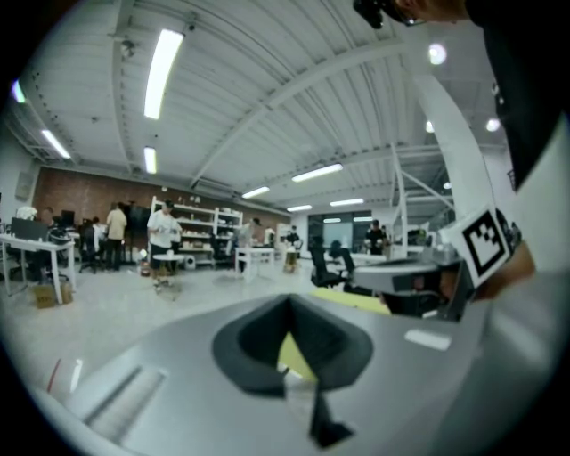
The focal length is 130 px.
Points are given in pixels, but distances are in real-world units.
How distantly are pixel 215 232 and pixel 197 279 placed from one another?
1.77 m

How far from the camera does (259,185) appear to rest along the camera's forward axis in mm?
4377

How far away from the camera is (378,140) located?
190.8cm

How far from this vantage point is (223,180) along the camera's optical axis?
13.226 ft

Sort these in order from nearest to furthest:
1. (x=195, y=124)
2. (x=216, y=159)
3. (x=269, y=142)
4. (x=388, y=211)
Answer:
(x=195, y=124) → (x=269, y=142) → (x=216, y=159) → (x=388, y=211)

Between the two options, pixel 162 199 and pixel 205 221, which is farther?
pixel 205 221

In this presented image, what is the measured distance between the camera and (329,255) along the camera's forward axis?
231.80 inches

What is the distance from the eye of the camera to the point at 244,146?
7.945ft

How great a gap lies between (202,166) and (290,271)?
155.04 inches

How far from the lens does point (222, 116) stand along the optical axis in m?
1.60

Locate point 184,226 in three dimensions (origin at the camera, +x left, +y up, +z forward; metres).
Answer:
(3.190, 0.066, 3.626)

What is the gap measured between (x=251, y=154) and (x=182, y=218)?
2.79 meters

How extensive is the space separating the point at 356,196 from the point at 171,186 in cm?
610.8

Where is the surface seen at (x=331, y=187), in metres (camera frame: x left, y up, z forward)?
(-1.555, 1.426, 4.387)

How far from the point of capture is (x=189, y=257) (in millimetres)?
3297

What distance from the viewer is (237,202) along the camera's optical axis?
509.9 cm

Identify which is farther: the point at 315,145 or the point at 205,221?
the point at 205,221
